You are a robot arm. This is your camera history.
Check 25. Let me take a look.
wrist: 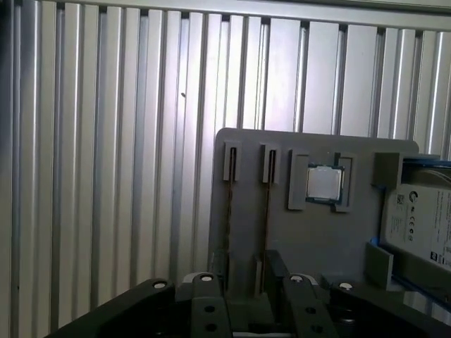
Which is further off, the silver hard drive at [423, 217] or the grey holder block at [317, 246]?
The grey holder block
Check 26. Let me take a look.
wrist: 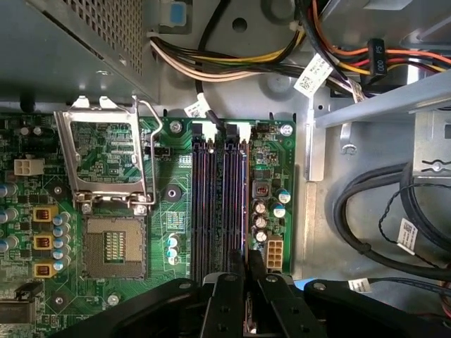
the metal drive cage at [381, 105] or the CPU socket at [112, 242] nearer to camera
The metal drive cage
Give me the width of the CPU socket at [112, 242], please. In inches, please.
1.6 inches
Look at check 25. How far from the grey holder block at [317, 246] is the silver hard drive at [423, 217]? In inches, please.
3.8 inches
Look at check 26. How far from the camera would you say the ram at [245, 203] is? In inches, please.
6.9 inches
